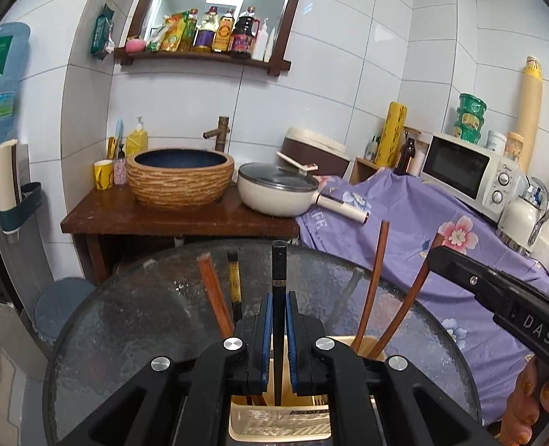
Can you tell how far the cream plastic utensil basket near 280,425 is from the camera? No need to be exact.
15 centimetres
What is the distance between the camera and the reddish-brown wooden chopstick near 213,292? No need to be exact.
15 centimetres
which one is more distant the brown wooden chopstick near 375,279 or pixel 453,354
pixel 453,354
